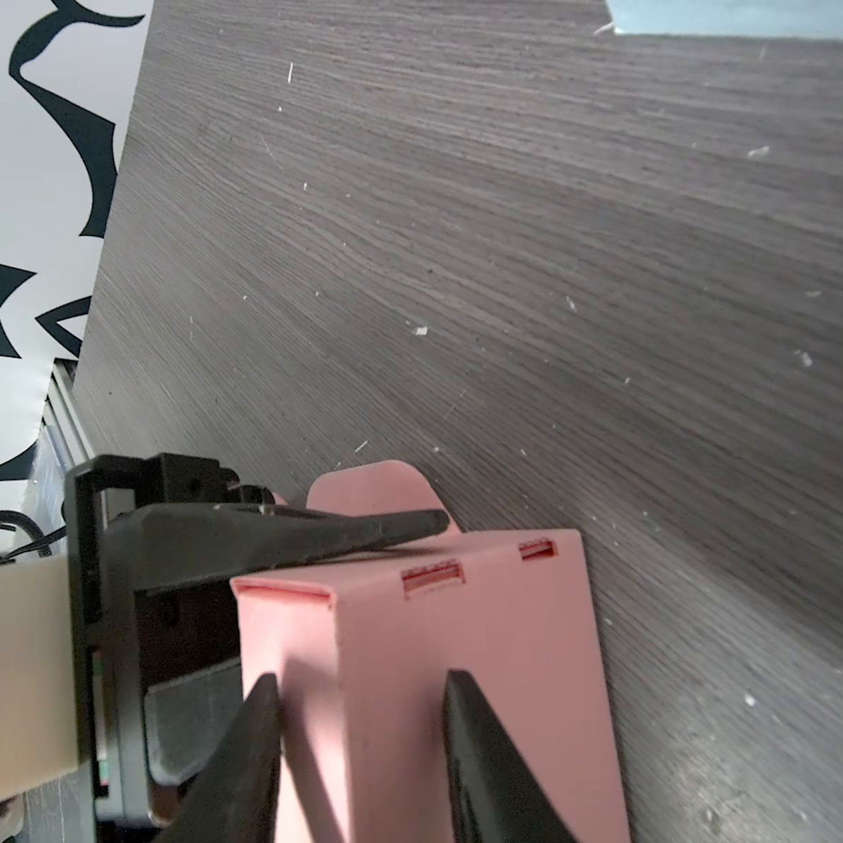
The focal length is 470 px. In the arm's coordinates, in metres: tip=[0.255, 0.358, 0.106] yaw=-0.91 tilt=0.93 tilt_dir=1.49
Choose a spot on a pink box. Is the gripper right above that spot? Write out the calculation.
Pink box: pixel (451, 641)
Going straight down, the gripper lands at: (360, 695)
Gap right in the picture ≈ 0.011 m
Gap up in the picture ≈ 0.008 m
Picture right, in the arm's axes = (cos(yaw), sin(yaw)) = (cos(-0.91), sin(-0.91)) = (0.614, -0.790)
Picture up, in the arm's axes = (-sin(yaw), cos(yaw)) = (0.790, 0.614)
Move = gap right · picture right + gap up · picture up = 0.011 · (0.614, -0.790) + 0.008 · (0.790, 0.614) = (0.013, -0.004) m
New position = tip + move = (0.255, 0.358) + (0.013, -0.004) = (0.268, 0.354) m
Length of the move = √(0.013² + (-0.004)²) = 0.014 m
Lined up (within 0.02 m)? 0.014 < 0.02, so yes
